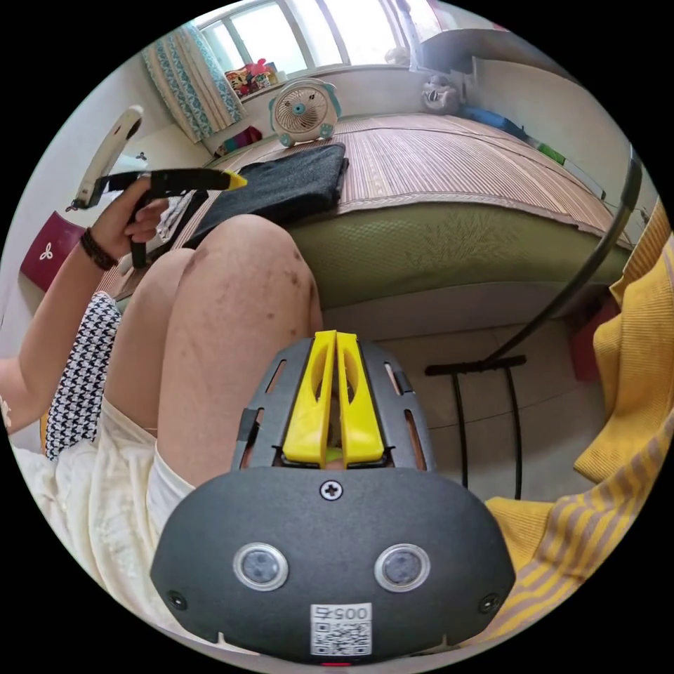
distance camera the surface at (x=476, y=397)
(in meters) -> 0.650 m
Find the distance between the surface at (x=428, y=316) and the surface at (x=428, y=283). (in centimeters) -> 33.4 cm
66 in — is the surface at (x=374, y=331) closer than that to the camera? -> yes
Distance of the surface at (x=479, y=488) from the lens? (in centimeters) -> 50.1 cm
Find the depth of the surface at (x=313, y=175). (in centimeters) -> 38.8 cm
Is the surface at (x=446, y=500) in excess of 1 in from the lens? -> yes
